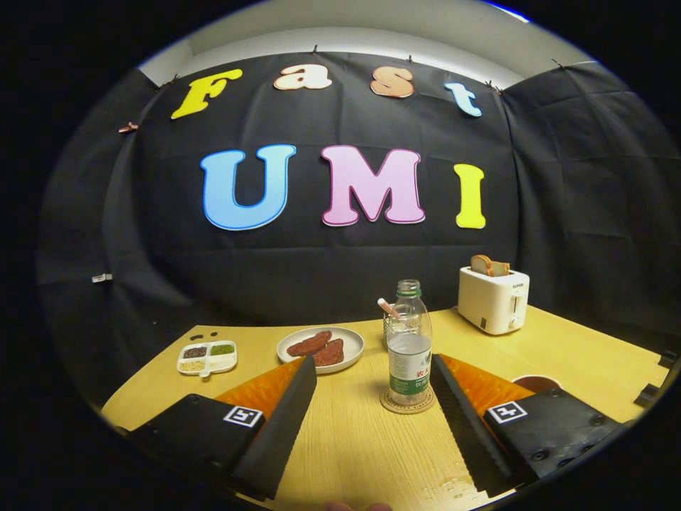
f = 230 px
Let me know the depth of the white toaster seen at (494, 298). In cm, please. 44.5
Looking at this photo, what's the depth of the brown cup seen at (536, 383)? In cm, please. 15.4
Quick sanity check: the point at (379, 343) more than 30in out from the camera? No
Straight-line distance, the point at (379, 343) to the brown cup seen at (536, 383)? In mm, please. 382
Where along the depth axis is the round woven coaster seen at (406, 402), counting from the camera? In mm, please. 270
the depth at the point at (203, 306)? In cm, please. 66.0
